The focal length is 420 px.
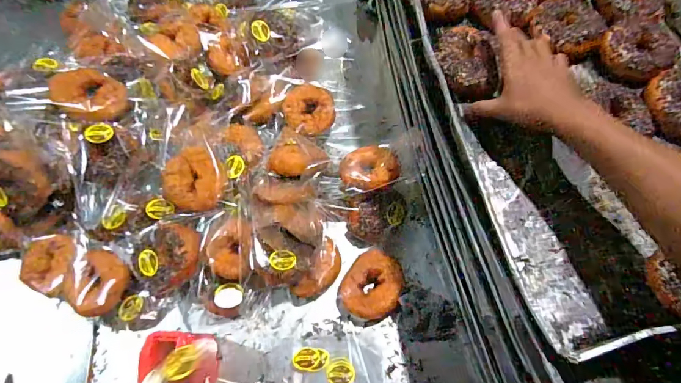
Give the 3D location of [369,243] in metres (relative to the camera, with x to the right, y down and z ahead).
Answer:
(0.049, 0.085, 0.681)

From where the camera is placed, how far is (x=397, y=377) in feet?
2.016

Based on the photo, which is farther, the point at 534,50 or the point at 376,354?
the point at 376,354

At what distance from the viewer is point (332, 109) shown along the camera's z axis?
773 mm

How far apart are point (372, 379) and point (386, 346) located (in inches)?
1.96

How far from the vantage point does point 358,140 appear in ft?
2.693

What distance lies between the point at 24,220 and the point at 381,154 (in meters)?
0.584

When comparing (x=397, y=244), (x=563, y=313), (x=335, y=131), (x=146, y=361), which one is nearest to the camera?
(x=563, y=313)

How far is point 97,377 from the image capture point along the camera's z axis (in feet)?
2.156

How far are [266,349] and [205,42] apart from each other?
0.579 meters

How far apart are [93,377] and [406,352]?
47.3 cm

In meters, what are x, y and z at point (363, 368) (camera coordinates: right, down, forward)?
(0.035, 0.263, 0.620)

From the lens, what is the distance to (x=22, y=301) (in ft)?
2.450

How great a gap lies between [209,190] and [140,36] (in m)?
0.383

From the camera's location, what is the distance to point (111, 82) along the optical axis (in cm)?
73.0

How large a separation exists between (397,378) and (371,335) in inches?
2.81

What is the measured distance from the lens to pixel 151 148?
0.724 m

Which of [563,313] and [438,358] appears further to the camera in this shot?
[438,358]

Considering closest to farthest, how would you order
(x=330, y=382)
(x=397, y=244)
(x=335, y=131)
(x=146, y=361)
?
(x=146, y=361) < (x=330, y=382) < (x=397, y=244) < (x=335, y=131)

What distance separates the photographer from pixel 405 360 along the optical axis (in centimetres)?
62.5

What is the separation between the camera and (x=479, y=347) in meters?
0.606

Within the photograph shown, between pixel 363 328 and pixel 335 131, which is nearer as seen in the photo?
pixel 363 328

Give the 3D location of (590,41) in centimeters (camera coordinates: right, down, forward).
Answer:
(34.2, -20.5, 55.1)
